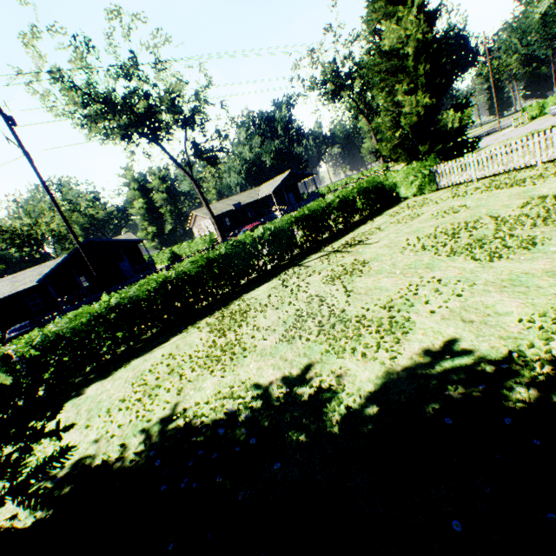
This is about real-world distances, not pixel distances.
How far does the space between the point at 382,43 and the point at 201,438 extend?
2414cm

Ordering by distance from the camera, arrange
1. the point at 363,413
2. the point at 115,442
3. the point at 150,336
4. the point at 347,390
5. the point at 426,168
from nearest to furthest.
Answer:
the point at 363,413 → the point at 347,390 → the point at 115,442 → the point at 150,336 → the point at 426,168

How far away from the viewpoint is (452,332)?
14.7 feet

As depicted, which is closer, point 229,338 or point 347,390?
point 347,390

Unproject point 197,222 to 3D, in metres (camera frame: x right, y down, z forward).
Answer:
(-14.80, -10.16, 51.19)

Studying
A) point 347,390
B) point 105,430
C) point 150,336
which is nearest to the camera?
point 347,390

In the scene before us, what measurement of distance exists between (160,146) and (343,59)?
29.5 m

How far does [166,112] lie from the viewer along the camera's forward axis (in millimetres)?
24594

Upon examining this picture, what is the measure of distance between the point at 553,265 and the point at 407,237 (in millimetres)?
5087

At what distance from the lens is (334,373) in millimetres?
4648

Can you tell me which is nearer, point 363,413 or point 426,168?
point 363,413

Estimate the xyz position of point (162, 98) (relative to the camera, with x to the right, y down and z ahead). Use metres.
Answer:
(-10.68, -16.65, 25.80)

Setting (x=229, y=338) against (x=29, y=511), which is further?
(x=229, y=338)

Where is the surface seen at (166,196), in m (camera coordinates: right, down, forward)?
(-31.30, -22.77, 77.94)

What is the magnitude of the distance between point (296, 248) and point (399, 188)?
8298 millimetres

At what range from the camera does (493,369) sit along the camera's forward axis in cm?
349

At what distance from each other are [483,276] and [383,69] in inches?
797

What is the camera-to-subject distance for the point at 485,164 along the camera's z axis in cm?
1370

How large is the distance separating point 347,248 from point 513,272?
22.5ft

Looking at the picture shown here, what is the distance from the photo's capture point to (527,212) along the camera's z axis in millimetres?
7926

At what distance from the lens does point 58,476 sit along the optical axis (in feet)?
16.2

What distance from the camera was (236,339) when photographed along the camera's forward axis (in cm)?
739

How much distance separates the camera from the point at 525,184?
10.4m
